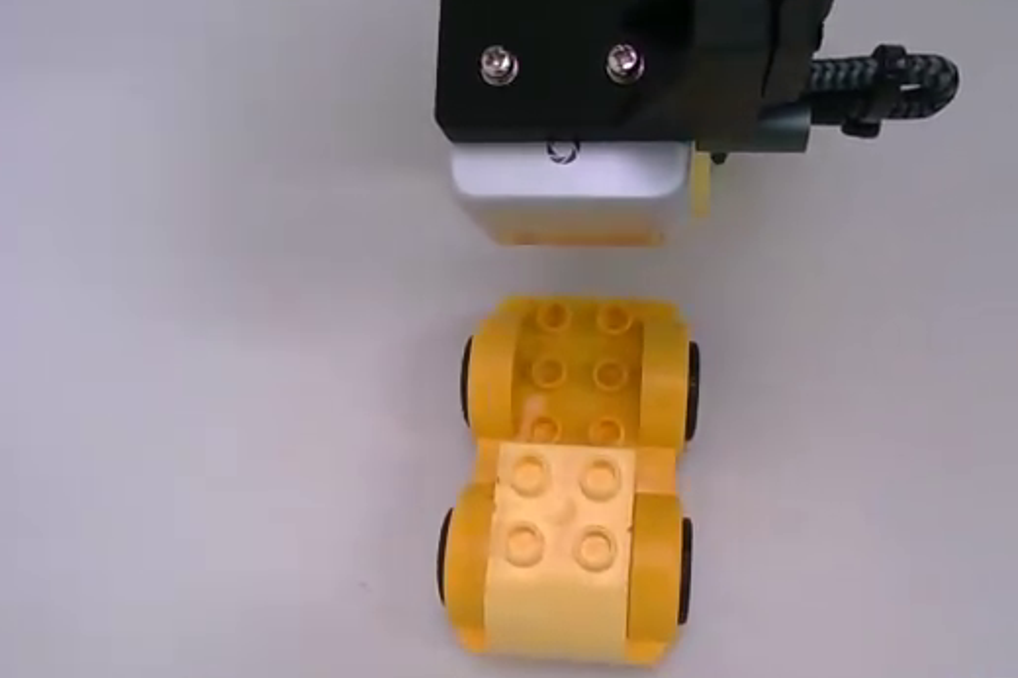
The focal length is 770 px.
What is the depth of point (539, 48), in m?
0.12
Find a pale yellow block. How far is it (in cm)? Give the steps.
Position in the image: (562, 528)
Opposite edges: (553, 658), (566, 445)
Apparent size = √((566 − 553)² + (658 − 445)²) = 213 px
Real size ≈ 4.9 cm
Distance from the camera = focal length × real size ÷ apparent size = 770 × 4.9 ÷ 213 = 17.7 cm
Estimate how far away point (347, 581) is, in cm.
20.8
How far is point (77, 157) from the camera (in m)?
0.25
